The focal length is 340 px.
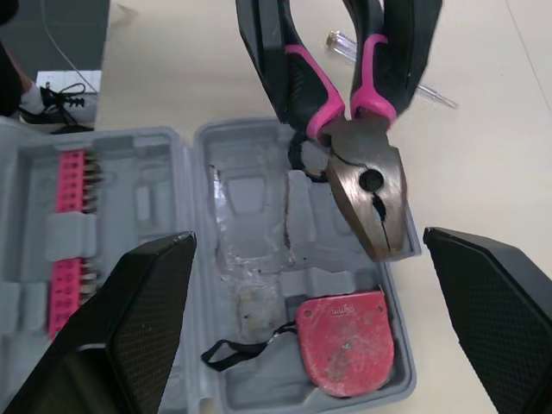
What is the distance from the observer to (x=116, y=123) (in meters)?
0.250

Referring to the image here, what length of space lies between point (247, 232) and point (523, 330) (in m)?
0.176

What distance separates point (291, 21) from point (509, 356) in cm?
13.0

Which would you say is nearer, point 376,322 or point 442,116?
point 376,322

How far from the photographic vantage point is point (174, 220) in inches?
8.68

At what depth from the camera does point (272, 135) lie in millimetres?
250

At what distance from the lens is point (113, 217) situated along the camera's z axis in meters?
0.220

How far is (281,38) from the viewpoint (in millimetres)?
123

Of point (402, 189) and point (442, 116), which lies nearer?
point (402, 189)

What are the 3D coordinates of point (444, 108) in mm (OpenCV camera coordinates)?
(141, -85, 280)

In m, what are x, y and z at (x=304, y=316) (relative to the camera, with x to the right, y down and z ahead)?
(0.017, 0.064, 0.205)

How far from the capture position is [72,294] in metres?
0.197

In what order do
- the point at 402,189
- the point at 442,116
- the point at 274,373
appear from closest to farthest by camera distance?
the point at 402,189 → the point at 274,373 → the point at 442,116

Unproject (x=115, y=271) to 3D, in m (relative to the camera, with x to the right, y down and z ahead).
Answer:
(-0.034, 0.013, 0.070)

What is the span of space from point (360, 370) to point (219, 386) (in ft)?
0.269

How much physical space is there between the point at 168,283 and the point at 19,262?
18.4 cm

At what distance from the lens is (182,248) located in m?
0.092

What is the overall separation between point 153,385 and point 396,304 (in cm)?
17.4

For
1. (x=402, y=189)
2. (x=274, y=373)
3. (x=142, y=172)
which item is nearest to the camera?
(x=402, y=189)

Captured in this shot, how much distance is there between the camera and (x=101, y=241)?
21.4 centimetres

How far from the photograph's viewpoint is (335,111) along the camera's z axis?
0.127m

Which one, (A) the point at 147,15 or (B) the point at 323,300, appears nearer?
(B) the point at 323,300

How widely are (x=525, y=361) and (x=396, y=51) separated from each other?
114 millimetres
